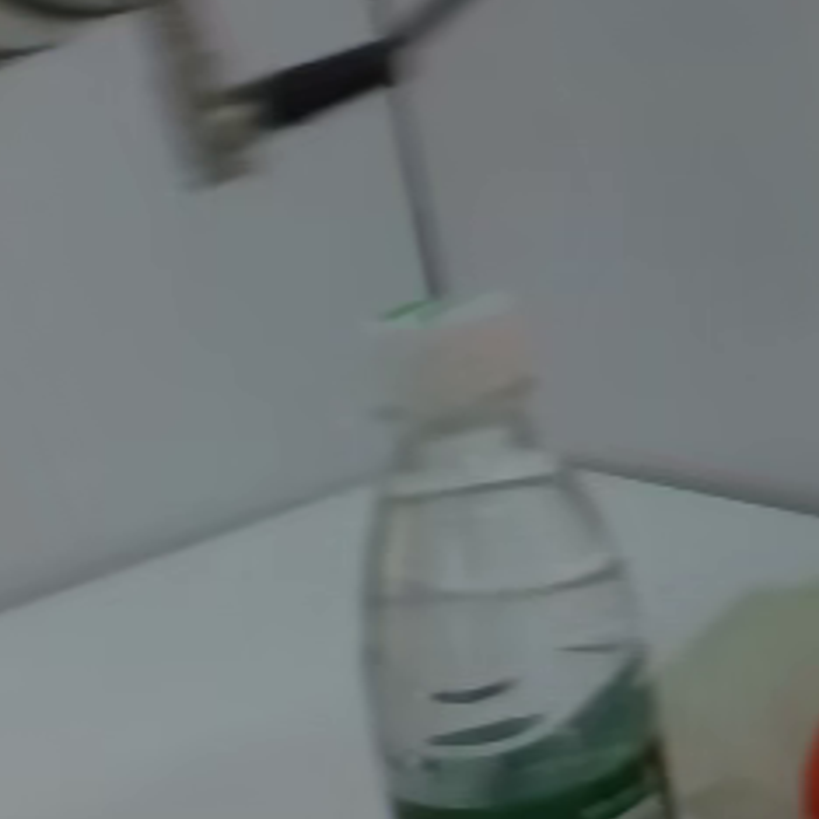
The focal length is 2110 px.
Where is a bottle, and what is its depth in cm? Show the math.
Location: (509, 691)
Opposite edges: (378, 742), (653, 691)
Span in the image = sqrt((653 - 378)^2 + (742 - 691)^2) = 280 px
Real span ≈ 5.7 cm
Depth = focal length * real span / span in the image = 2110 * 5.7 / 280 = 43.0 cm
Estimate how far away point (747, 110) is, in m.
0.810
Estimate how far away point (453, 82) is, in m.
0.981
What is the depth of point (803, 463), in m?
0.843
